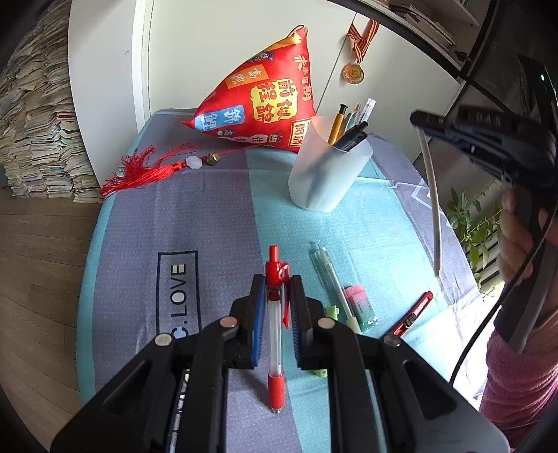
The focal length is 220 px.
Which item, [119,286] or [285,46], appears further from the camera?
[285,46]

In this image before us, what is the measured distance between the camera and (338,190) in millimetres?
233

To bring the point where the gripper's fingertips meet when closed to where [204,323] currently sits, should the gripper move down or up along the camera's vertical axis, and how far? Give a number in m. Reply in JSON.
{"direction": "down", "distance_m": 0.044}

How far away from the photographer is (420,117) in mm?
147

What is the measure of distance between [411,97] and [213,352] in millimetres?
849

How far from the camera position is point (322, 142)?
0.610ft

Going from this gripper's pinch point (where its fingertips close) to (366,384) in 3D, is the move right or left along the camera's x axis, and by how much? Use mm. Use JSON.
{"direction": "right", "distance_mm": 25}

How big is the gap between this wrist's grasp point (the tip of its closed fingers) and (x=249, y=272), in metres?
0.070

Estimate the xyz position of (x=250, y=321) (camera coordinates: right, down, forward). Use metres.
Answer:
(-0.012, 0.038, 0.079)

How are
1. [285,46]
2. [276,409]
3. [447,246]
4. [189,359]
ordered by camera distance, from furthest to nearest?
[447,246], [285,46], [276,409], [189,359]

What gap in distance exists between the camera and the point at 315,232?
242 millimetres

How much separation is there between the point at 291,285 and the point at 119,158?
28.82 inches

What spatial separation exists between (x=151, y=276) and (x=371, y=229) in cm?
26.4

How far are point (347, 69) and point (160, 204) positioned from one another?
1.967 ft

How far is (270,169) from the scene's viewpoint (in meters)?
0.282

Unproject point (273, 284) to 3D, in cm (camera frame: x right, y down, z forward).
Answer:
(-0.4, 3.3, 11.9)

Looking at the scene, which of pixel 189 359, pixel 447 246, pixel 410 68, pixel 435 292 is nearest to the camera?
pixel 189 359

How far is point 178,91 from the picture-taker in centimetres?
46.7

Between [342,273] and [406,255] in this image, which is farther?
[406,255]

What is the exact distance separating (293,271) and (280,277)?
0.089 metres

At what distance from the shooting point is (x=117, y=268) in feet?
0.506

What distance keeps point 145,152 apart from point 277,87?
7.77 inches

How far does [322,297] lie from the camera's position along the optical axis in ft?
0.644

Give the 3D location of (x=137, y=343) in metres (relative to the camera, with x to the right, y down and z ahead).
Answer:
(-0.115, 0.094, 0.125)

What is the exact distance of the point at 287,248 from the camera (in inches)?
8.65

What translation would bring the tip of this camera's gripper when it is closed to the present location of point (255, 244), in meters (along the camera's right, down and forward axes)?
(-0.024, -0.018, 0.082)
